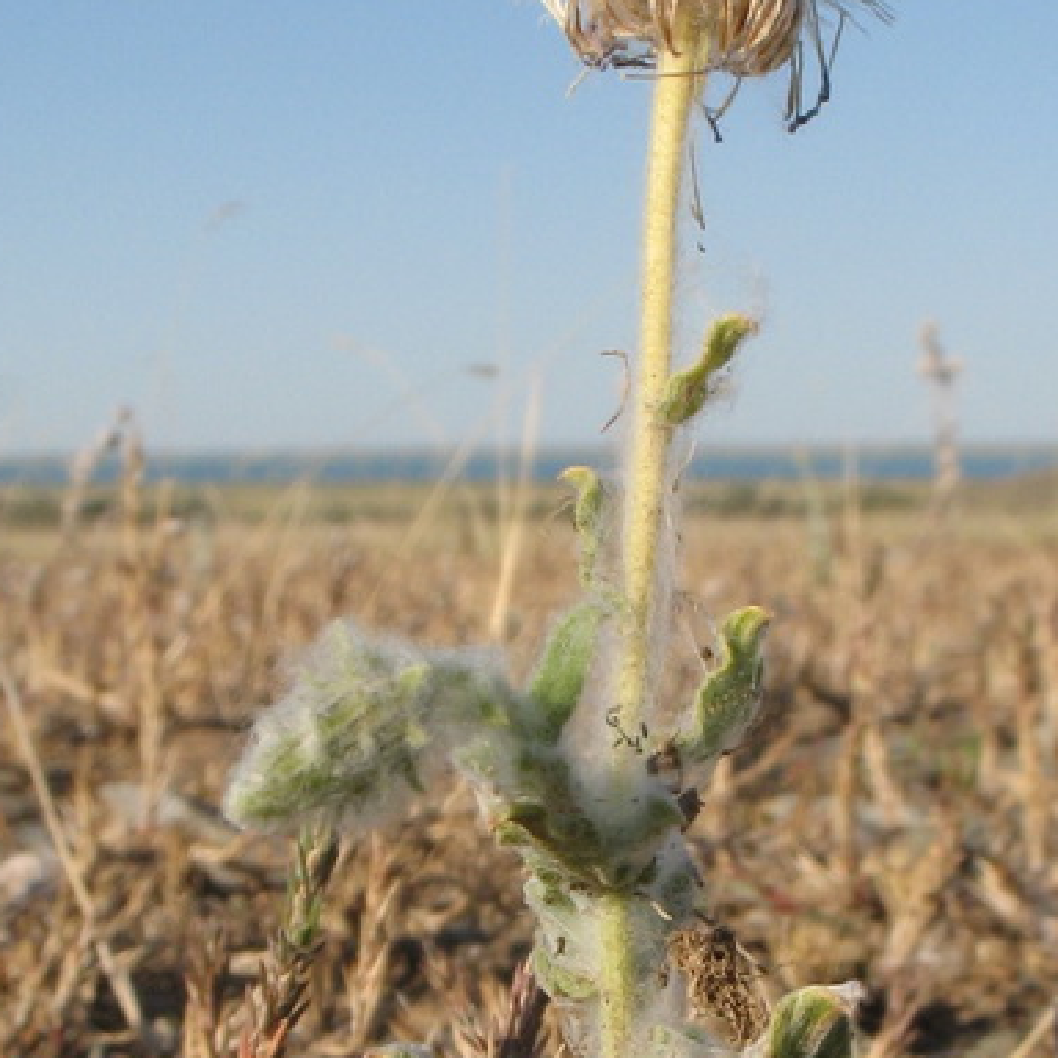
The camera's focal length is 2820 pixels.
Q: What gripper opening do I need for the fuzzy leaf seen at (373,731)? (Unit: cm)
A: 1.3 centimetres
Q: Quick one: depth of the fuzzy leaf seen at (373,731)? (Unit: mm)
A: 184 millimetres
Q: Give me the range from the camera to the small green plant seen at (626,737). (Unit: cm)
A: 18.9 centimetres
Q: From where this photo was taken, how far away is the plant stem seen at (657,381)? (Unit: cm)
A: 18.7 centimetres
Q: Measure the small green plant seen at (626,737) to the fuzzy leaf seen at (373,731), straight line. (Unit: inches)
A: 0.7 inches
